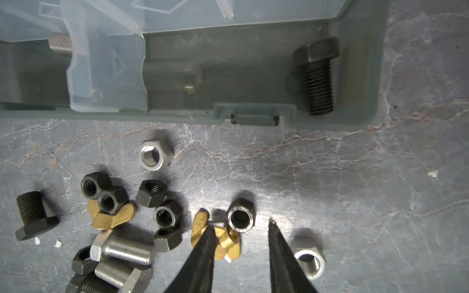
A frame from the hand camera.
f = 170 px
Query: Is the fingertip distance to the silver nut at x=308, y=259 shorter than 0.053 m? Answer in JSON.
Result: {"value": false}
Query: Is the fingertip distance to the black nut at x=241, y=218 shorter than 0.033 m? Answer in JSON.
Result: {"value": false}
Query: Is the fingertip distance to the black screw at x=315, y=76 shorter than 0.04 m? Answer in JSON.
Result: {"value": false}
